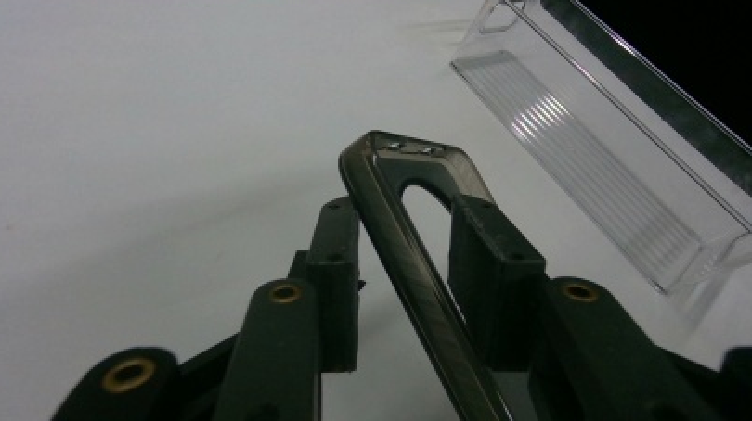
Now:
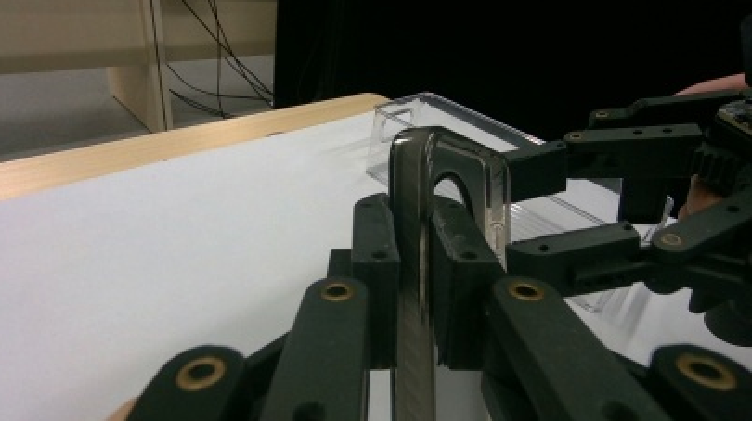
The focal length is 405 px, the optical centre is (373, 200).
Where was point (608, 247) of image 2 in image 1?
moved
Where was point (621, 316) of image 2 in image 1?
[690, 302]
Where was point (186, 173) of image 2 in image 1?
[245, 12]
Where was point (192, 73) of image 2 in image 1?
out of view
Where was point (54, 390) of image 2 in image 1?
[89, 248]
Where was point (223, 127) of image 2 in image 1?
out of view
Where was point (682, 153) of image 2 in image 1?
out of view
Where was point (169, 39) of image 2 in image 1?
out of view
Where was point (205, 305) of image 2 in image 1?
[258, 185]
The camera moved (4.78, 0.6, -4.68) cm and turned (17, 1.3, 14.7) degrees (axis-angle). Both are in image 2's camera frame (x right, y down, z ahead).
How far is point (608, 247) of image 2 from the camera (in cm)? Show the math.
Match in image 1: it moved, so can't triangulate
Depth: about 13.5 cm
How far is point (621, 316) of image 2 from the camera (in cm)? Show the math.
Match in image 1: (690, 302)
Lens distortion: small
Without the rotation = (690, 302) rotated by (-17, -1.3, -14.7) degrees = (737, 344)
Parallax in x = 737 - 621 = 116 px
Pixels from centre = 737 - 373 = 364 px
Depth = (focal length * move right - pixels from centre * move ahead) / parallax = (405 * 4.78 - 364 * (-4.68)) / 116 = (1935.9 - (-1703.52)) / 116 = 3639.42 / 116 = 31.4 cm
